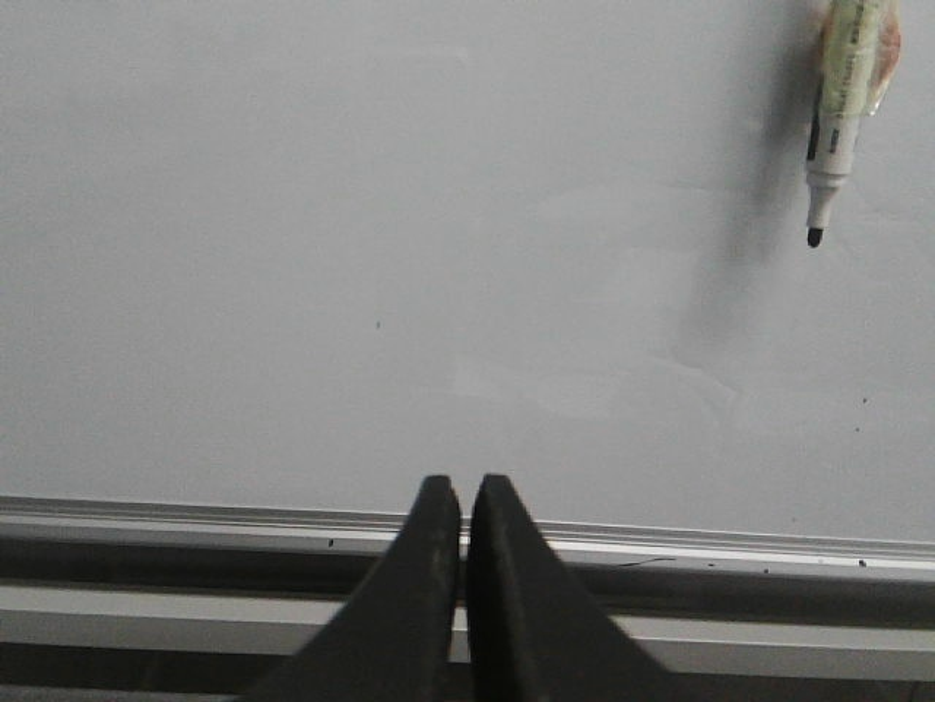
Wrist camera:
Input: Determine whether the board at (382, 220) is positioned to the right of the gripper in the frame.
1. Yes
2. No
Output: 2.
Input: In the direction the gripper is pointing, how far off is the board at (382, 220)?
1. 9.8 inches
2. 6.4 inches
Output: 2.
